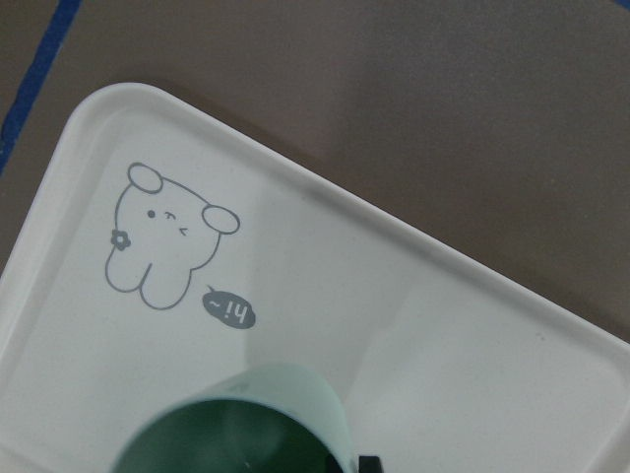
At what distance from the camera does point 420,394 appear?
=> approximately 0.23 meters
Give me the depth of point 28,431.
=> approximately 0.24 meters
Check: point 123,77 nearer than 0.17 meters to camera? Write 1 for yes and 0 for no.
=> 0
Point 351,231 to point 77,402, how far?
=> approximately 0.17 meters
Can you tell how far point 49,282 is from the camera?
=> approximately 0.23 meters
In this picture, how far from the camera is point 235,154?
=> approximately 0.21 meters
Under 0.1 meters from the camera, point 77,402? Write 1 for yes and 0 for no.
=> 0
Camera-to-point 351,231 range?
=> approximately 0.22 meters
